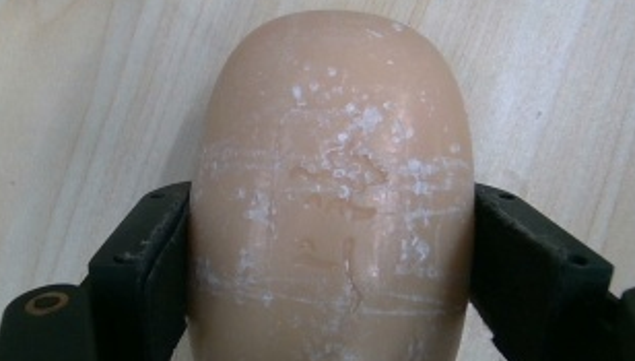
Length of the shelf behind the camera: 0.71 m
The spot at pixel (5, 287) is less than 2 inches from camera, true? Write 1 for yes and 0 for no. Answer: 0
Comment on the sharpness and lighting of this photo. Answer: Fairly soft detail, even lighting
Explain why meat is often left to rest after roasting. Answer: Resting lets the juices settle back through the meat, so less runs out when it is carved.
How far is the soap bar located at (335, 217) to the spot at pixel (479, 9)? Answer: 3.5 inches
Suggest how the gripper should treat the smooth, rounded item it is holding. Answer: Hold it with a steady, moderate squeeze on both sides so it doesn't slip out or get marked further.
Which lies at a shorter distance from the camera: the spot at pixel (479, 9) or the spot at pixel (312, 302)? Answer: the spot at pixel (312, 302)
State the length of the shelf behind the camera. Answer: The shelf behind the camera is 0.71 m long.
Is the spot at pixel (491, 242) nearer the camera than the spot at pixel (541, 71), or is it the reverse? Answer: the spot at pixel (491, 242)
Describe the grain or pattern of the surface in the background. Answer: It is a pale, wood-like surface with fine streaks running along it.
